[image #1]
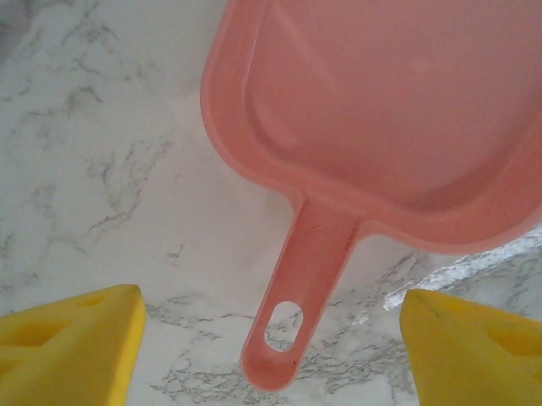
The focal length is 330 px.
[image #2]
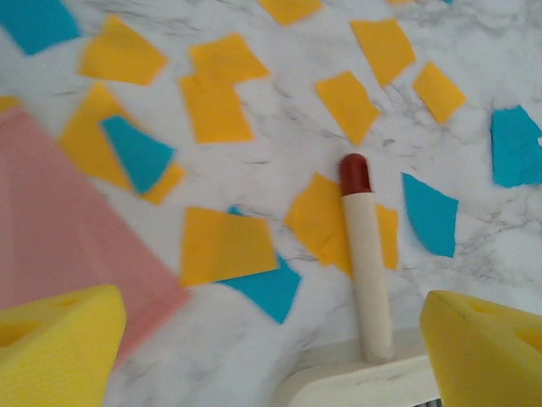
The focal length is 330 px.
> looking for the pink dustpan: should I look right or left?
left
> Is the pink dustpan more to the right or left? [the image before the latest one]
right
